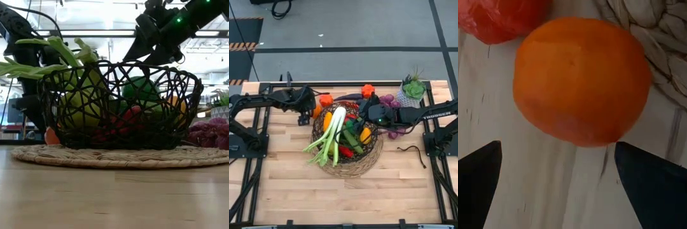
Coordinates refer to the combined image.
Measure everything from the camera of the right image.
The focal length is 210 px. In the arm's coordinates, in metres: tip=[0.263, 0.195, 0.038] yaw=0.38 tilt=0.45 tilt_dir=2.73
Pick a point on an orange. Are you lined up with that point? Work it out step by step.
Orange: pixel (582, 79)
Going straight down, the gripper lands at: (576, 140)
Error right in the picture ≈ 0.012 m
Error up in the picture ≈ 0.036 m
Picture right, in the arm's axes = (cos(yaw), sin(yaw)) = (cos(0.38), sin(0.38)) = (0.929, 0.371)
Picture up, in the arm's axes = (-sin(yaw), cos(yaw)) = (-0.371, 0.929)
Move = error right × picture right + error up × picture up = 0.012 × (0.929, 0.371) + 0.036 × (-0.371, 0.929) = (-0.002, 0.038) m
Target = tip + move = (0.263, 0.195) + (-0.002, 0.038) = (0.261, 0.233) m
Distance to move = √((-0.002)² + 0.038²) = 0.038 m
Lined up (within 0.02 m)? 0.038 ≥ 0.02, so no
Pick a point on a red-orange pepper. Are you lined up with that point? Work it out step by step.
Red-orange pepper: pixel (492, 16)
Going straight down, the gripper lands at: (576, 140)
Error right in the picture ≈ -0.044 m
Error up in the picture ≈ 0.078 m
Picture right, in the arm's axes = (cos(yaw), sin(yaw)) = (cos(0.38), sin(0.38)) = (0.929, 0.371)
Picture up, in the arm's axes = (-sin(yaw), cos(yaw)) = (-0.371, 0.929)
Move = error right × picture right + error up × picture up = -0.044 × (0.929, 0.371) + 0.078 × (-0.371, 0.929) = (-0.070, 0.056) m
Target = tip + move = (0.263, 0.195) + (-0.070, 0.056) = (0.193, 0.251) m
Distance to move = √((-0.070)² + 0.056²) = 0.090 m
Lined up (within 0.02 m)? 0.090 ≥ 0.02, so no
